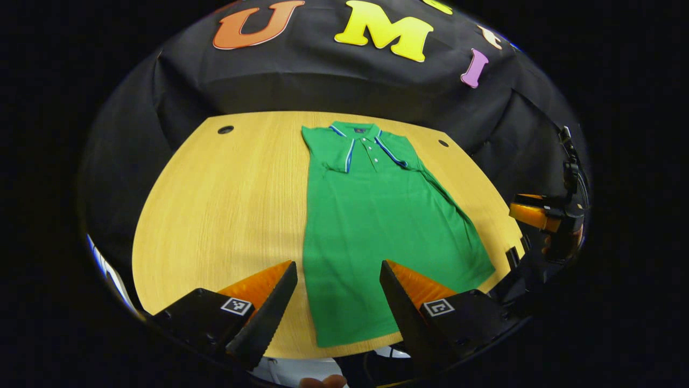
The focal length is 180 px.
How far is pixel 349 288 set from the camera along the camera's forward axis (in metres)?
0.200

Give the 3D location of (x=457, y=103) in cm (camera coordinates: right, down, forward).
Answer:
(52.0, -48.9, 53.7)

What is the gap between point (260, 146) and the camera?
0.370 metres

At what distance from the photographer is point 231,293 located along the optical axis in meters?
0.077

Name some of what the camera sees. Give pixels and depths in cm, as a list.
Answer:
- green polo shirt (371, 226): 27.3 cm
- wooden table (215, 215): 23.2 cm

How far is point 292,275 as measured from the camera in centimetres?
12.9

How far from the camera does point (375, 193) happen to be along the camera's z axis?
0.325 metres

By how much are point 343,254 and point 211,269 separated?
202 mm

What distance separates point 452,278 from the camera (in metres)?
0.222

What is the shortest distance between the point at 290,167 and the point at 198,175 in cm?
21.5

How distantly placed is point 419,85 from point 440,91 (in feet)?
0.349

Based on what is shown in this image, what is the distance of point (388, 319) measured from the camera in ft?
0.567

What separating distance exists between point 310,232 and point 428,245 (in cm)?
20.1

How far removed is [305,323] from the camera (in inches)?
6.32

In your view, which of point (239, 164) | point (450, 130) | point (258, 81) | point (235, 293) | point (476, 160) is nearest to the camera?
point (235, 293)

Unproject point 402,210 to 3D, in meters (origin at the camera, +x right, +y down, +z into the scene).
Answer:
(0.111, 0.027, 0.307)

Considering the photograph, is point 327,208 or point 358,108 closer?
point 327,208

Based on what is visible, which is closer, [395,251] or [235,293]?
[235,293]
